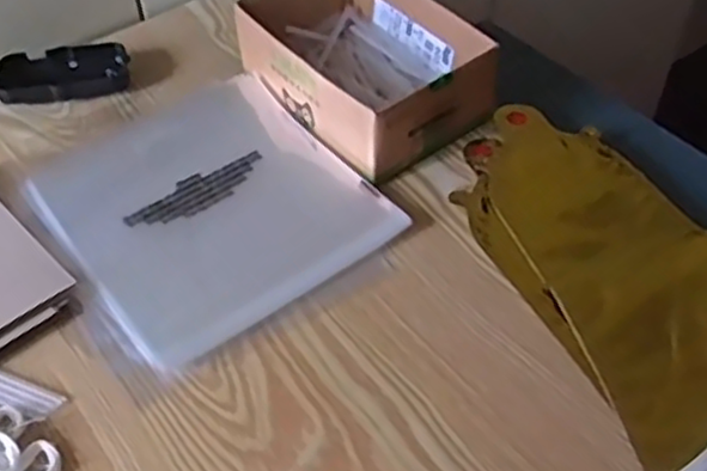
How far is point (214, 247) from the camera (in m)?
0.59
